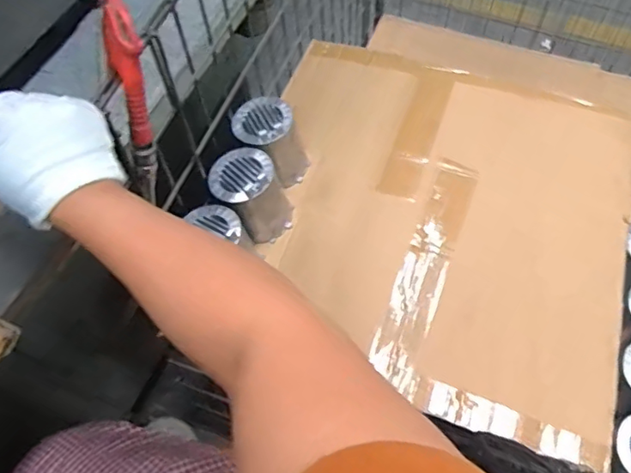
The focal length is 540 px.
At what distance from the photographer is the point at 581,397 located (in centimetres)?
66.8

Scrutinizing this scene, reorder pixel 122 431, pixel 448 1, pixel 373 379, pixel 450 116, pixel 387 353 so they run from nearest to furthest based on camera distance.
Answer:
pixel 373 379 → pixel 122 431 → pixel 387 353 → pixel 450 116 → pixel 448 1

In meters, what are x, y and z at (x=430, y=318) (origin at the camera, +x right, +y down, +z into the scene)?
(0.158, 0.110, 0.727)

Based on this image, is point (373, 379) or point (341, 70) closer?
point (373, 379)

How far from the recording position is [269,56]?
824mm

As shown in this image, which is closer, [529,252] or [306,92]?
[529,252]

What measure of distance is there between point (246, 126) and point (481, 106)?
0.400 meters

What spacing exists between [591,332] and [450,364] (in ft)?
0.628

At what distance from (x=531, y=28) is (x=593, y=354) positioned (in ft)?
2.808

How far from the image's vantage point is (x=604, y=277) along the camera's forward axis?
0.727 metres

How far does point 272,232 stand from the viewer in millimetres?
779

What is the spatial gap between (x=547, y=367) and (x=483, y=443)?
4.96 inches

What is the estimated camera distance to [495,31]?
4.154 ft

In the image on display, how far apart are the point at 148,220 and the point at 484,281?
49.9 centimetres

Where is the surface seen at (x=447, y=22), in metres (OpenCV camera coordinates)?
(0.335, -0.538, 1.295)

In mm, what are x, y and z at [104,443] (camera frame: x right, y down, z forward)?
(-223, 219, 611)

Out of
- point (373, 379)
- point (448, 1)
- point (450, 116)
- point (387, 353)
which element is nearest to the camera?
point (373, 379)

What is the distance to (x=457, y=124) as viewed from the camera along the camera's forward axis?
858mm

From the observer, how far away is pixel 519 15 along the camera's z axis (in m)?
1.205

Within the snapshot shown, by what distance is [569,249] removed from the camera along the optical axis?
2.471ft

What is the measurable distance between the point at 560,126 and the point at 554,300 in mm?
309

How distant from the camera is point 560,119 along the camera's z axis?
0.859 metres
